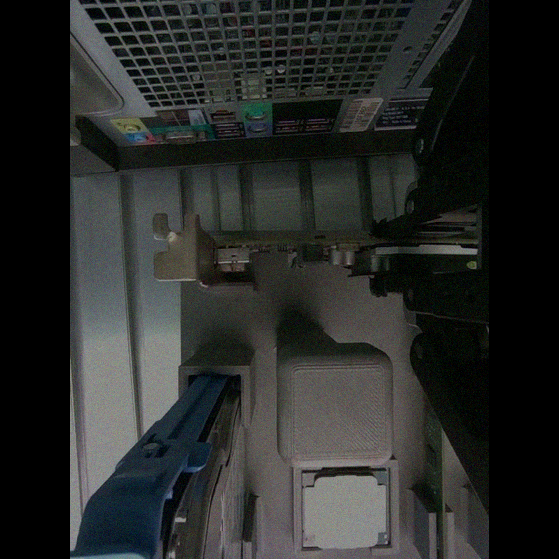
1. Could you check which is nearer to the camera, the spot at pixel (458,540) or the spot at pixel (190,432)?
the spot at pixel (190,432)
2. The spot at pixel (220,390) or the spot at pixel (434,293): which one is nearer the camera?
the spot at pixel (434,293)
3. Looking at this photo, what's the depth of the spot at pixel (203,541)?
approx. 88 mm
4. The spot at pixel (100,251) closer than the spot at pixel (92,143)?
nope
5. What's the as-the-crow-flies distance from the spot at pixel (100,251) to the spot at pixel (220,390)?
approx. 131 mm
